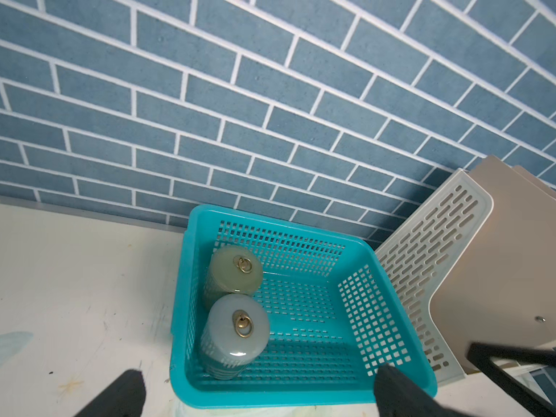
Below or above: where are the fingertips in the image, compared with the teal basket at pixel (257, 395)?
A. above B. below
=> A. above
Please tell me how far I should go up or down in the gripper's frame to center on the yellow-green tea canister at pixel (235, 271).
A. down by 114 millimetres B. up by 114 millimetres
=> A. down by 114 millimetres
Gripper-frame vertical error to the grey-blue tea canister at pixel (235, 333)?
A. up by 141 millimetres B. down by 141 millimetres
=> B. down by 141 millimetres
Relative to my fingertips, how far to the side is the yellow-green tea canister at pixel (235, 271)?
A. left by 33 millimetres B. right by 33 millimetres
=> A. left by 33 millimetres
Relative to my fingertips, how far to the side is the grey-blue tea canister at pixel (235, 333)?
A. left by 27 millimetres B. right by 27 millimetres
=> A. left by 27 millimetres
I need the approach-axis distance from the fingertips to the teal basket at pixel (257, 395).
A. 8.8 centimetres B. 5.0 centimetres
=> A. 8.8 centimetres
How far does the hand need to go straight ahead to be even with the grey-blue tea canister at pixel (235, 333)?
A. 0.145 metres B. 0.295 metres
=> A. 0.145 metres
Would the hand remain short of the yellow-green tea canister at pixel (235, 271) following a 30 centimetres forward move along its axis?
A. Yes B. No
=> B. No
